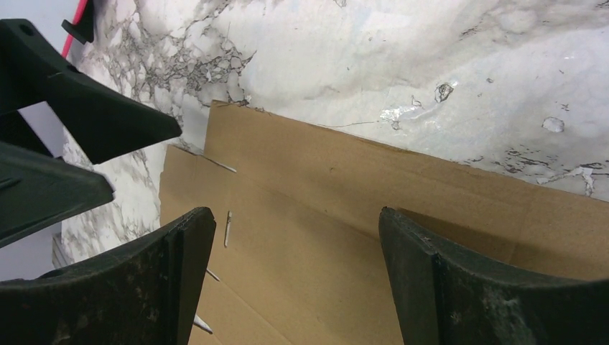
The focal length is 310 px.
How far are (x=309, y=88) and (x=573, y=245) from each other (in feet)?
0.46

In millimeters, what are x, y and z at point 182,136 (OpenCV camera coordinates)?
(-112, -34, 282)

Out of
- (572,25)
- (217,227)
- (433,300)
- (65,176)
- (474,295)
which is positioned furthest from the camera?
(217,227)

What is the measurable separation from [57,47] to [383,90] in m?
0.51

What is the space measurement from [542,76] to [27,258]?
2.886 ft

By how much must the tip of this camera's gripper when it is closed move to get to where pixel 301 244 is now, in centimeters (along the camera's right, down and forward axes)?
(0.2, 2.4, 4.1)

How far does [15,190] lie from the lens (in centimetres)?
13.4

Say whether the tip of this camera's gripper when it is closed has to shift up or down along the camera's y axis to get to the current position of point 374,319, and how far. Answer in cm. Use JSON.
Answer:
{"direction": "down", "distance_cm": 5.6}

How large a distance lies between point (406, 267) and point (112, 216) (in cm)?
42.9

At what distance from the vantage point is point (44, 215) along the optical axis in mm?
140

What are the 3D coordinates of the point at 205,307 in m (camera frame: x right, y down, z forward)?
(-0.087, 0.114, 0.266)

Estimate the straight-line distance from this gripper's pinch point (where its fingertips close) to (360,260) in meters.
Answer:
0.04

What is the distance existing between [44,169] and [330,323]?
16.0cm

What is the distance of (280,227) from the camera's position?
0.20 metres

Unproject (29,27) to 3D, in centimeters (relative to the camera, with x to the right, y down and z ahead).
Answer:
(-18.0, -9.5, 20.0)

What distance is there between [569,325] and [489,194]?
0.09 m

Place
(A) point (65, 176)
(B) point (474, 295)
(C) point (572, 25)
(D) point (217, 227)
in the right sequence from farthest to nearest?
(D) point (217, 227), (A) point (65, 176), (C) point (572, 25), (B) point (474, 295)

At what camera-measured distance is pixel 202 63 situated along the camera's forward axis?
255mm

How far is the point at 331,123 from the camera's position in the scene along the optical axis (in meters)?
0.17

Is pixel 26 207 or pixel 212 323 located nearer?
pixel 26 207

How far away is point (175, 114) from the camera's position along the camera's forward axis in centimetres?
28.8

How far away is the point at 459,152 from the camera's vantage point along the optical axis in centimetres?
13.1

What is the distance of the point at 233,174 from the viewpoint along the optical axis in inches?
9.17

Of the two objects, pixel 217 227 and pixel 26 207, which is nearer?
pixel 26 207

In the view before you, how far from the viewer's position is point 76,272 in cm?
7.3

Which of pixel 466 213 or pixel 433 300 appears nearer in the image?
pixel 433 300

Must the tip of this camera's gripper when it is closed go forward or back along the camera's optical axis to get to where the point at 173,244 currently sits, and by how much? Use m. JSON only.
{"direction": "back", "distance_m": 0.045}
